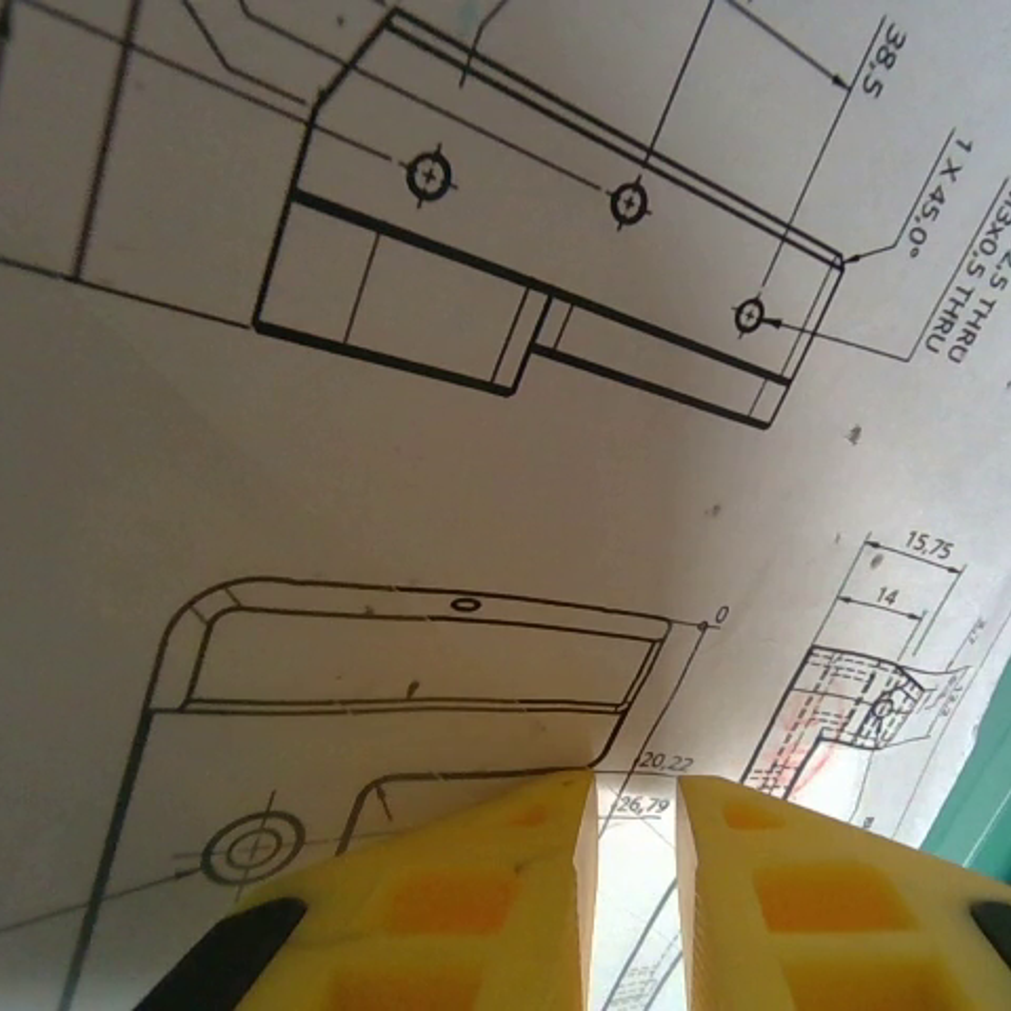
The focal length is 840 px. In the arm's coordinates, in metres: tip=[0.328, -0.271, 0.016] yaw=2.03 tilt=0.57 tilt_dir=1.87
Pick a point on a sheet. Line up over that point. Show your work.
Sheet: pixel (481, 394)
Where the gripper would land: (624, 799)
Error right in the image ≈ -0.012 m
Error up in the image ≈ 0.053 m
Image right, in the arm's axes = (cos(yaw), sin(yaw)) = (cos(2.03), sin(2.03)) = (-0.443, 0.896)
Image up, in the arm's axes = (-sin(yaw), cos(yaw)) = (-0.896, -0.443)
Move = error right × image right + error up × image up = -0.012 × (-0.443, 0.896) + 0.053 × (-0.896, -0.443) = (-0.042, -0.034) m
Goal = tip + move = (0.328, -0.271) + (-0.042, -0.034) = (0.286, -0.305) m
Length of the move = √((-0.042)² + (-0.034)²) = 0.054 m
Lined up before moving (within 0.02 m)? 0.054 ≥ 0.02, so no
